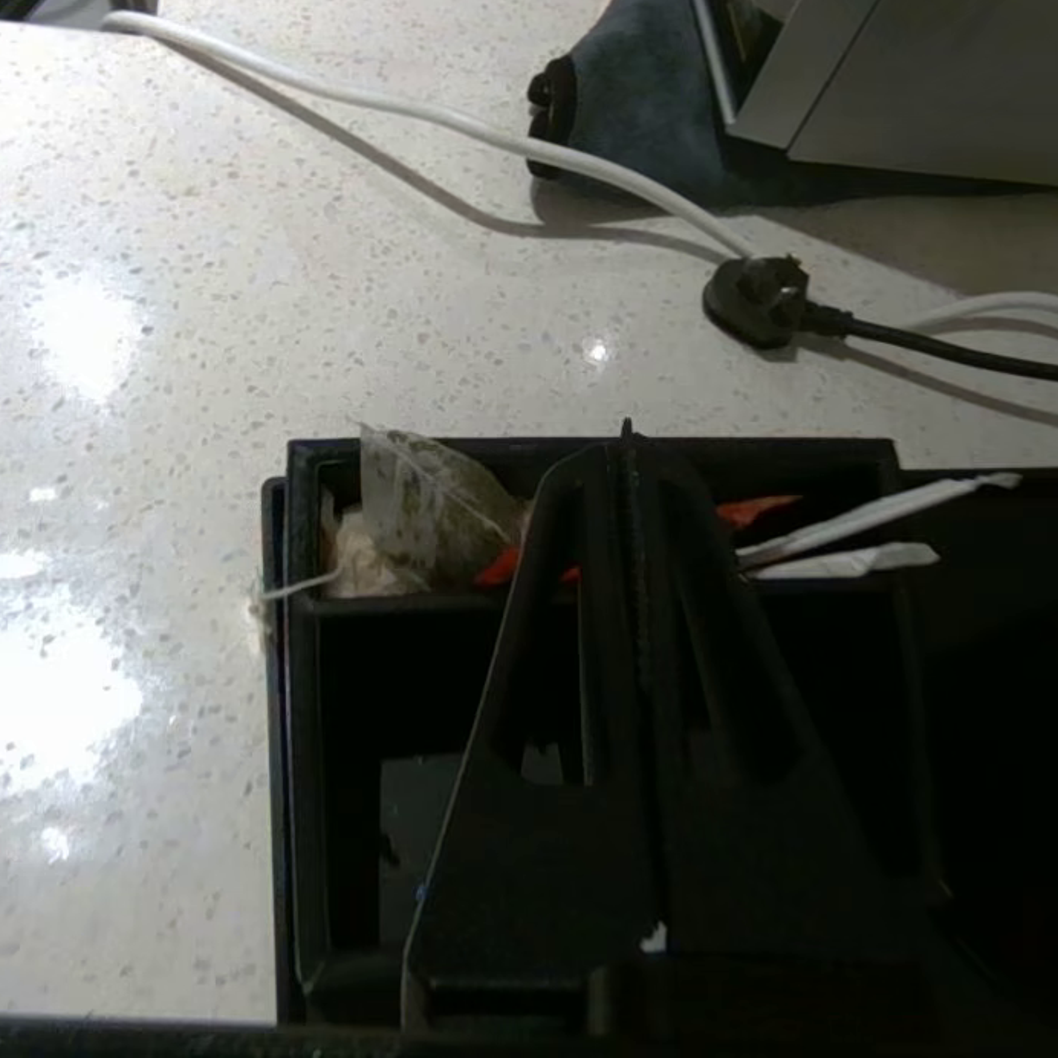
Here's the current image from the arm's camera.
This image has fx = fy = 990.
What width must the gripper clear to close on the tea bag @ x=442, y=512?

0.036 m.

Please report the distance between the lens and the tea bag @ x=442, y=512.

0.219 m.

